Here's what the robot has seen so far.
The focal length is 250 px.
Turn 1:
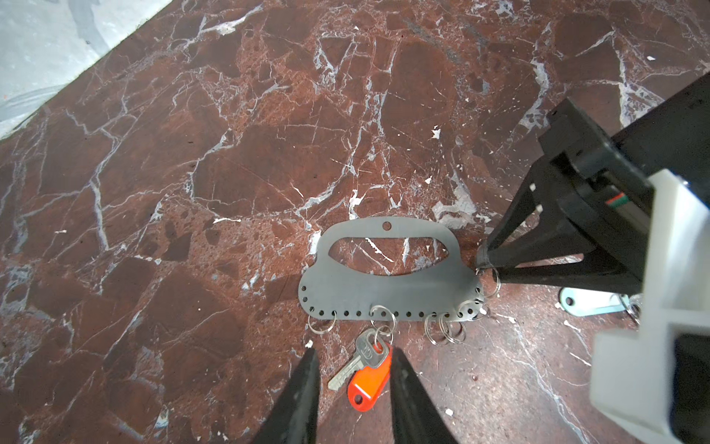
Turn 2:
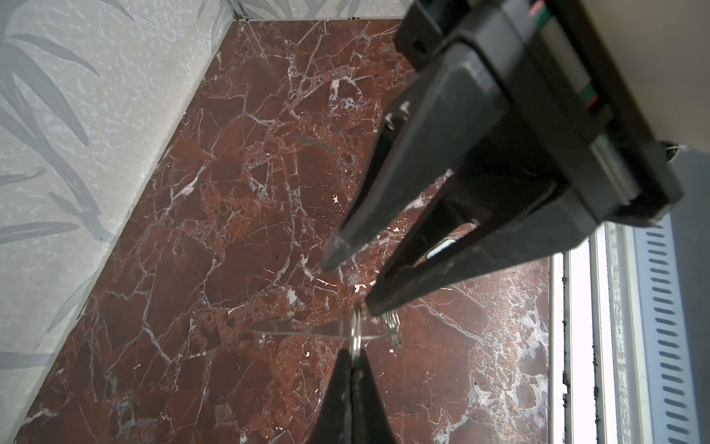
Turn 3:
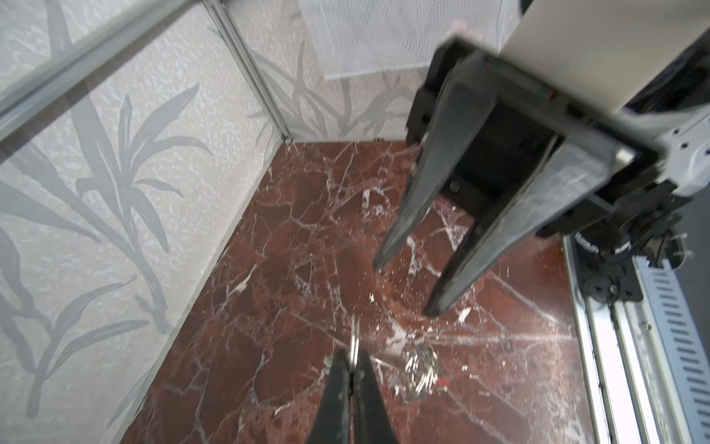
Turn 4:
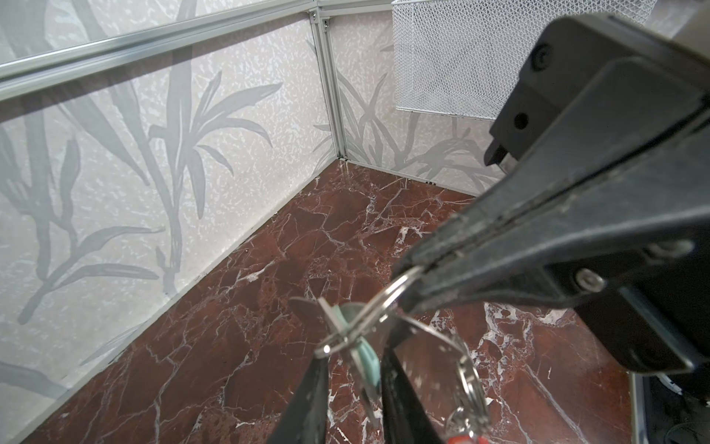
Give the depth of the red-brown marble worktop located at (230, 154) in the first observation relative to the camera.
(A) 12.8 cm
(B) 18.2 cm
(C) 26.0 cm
C
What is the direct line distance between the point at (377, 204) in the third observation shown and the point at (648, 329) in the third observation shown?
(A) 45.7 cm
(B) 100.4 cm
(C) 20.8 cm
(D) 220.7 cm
A
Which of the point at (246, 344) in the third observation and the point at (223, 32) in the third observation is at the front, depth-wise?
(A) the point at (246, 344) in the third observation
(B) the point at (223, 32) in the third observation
A
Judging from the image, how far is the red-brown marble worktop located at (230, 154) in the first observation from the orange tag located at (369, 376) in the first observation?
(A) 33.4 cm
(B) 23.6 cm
B
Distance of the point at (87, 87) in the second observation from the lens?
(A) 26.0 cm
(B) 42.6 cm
B
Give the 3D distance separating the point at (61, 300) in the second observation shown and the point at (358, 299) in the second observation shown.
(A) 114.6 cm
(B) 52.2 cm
B
